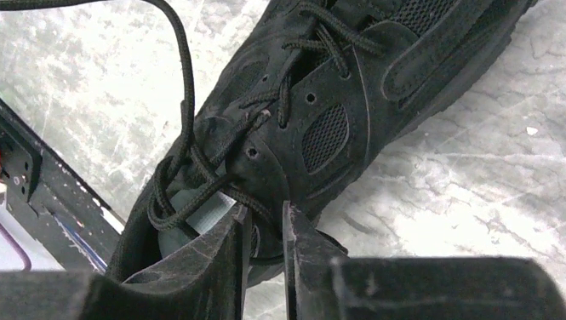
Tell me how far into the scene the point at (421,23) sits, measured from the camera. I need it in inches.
5.2

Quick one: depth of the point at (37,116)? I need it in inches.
15.2

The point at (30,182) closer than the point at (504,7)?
No.

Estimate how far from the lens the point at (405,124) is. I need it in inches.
6.3

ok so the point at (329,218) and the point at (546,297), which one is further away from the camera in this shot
point at (329,218)

